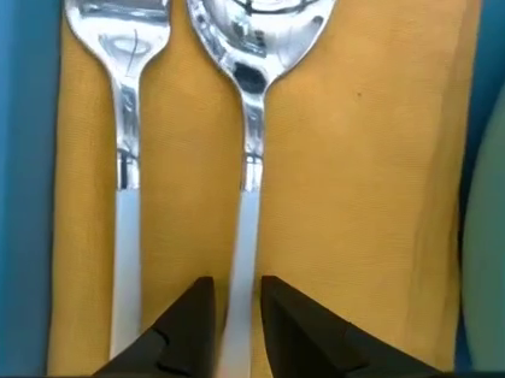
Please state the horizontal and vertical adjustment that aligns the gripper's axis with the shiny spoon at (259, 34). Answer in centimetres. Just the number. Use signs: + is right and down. [0.6, -6.6]
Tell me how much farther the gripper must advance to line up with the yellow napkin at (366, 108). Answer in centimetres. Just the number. 1.9
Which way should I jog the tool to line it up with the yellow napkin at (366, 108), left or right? right
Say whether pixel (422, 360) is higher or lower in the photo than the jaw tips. lower
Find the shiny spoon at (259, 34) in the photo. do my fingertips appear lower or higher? lower
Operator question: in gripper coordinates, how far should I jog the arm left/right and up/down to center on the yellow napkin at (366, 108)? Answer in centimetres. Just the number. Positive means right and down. [3.8, -4.8]
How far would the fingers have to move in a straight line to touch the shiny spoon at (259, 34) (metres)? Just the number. 0.068
